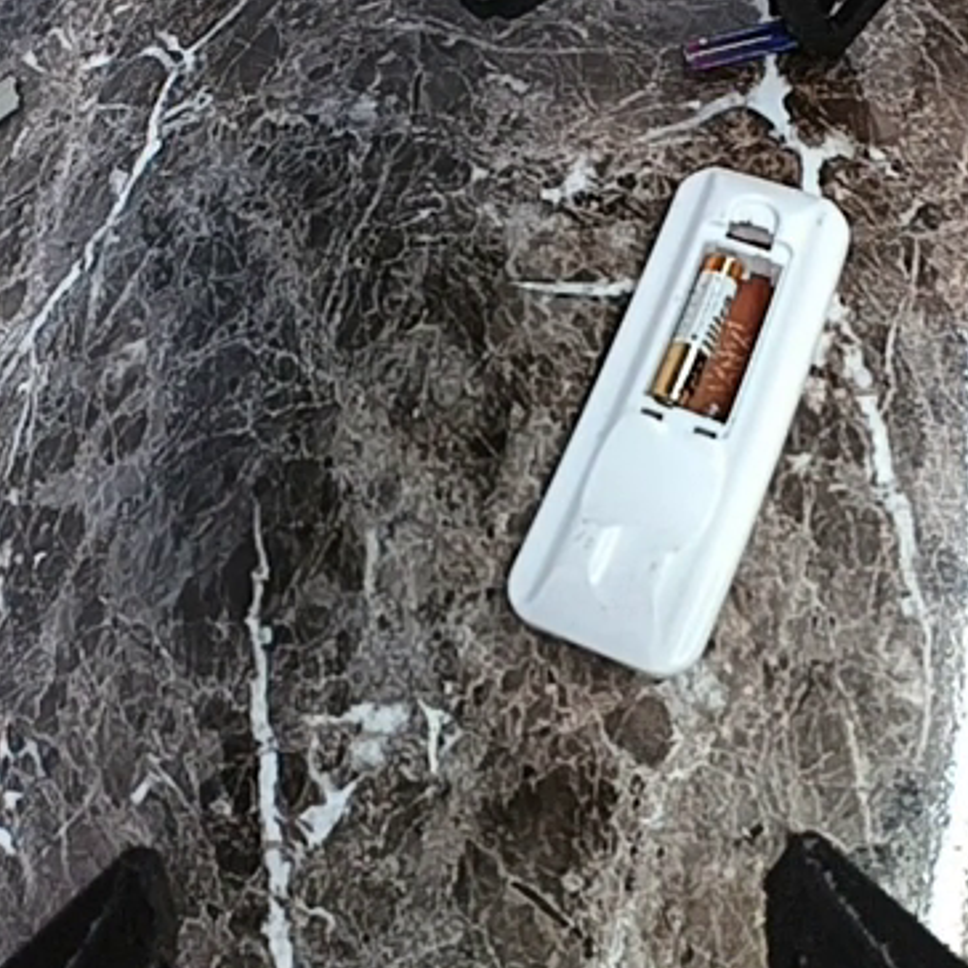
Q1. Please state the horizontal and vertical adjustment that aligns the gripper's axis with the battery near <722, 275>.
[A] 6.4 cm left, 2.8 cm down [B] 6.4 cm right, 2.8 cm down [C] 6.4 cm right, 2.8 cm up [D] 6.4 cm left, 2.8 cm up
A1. C

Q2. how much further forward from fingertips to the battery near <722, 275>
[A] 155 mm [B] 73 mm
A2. A

